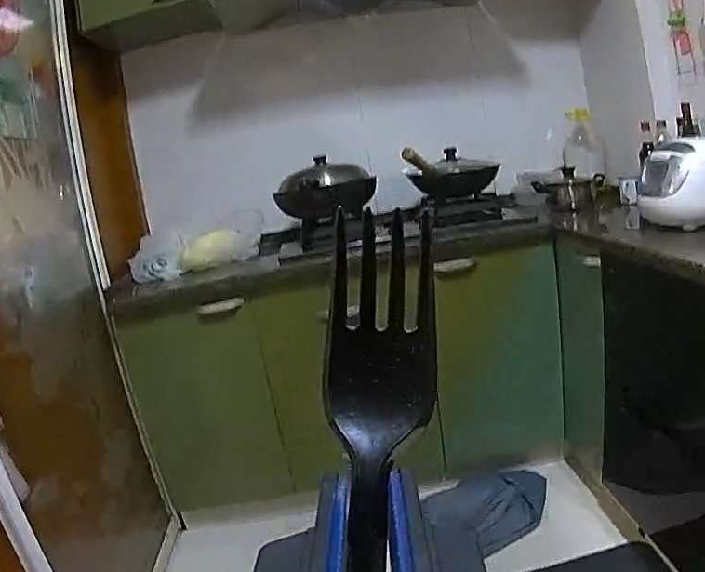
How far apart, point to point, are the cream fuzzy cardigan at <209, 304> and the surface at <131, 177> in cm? This photo doesn't show any cream fuzzy cardigan.
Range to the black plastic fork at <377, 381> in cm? 14 cm.
